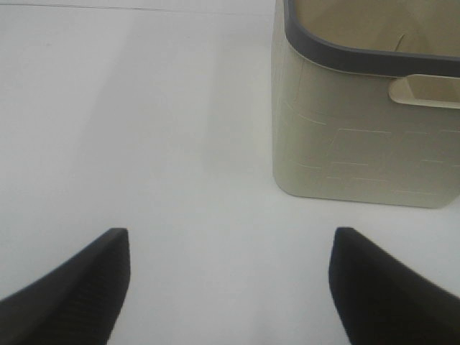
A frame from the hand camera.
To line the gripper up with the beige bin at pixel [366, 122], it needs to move 12 cm right.
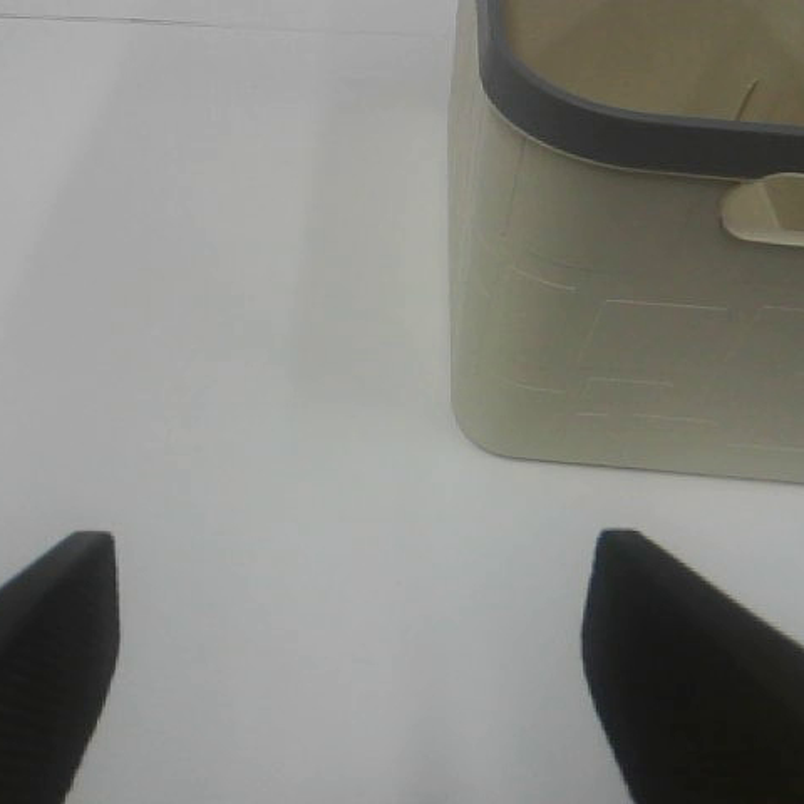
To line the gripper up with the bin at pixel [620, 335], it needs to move 11 cm right.
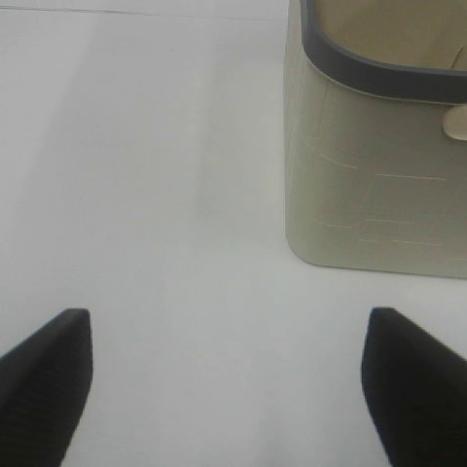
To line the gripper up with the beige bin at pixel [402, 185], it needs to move 12 cm right.
